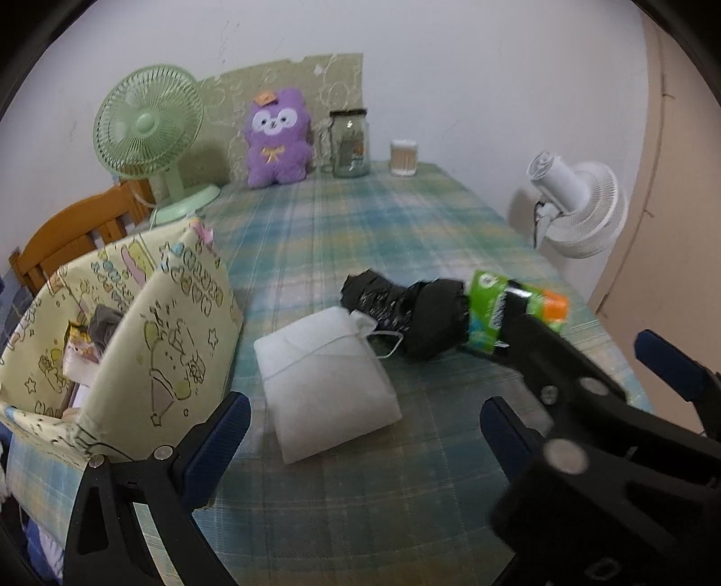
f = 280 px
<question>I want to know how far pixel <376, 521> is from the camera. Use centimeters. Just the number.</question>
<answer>11.3</answer>
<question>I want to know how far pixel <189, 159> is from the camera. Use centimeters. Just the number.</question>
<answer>49.0</answer>
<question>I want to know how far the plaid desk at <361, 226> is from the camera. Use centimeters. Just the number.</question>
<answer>33.2</answer>
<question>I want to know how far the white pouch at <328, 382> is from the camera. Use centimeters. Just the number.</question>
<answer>15.0</answer>
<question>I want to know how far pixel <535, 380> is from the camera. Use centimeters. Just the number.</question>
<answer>6.7</answer>
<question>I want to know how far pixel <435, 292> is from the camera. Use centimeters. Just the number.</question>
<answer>16.4</answer>
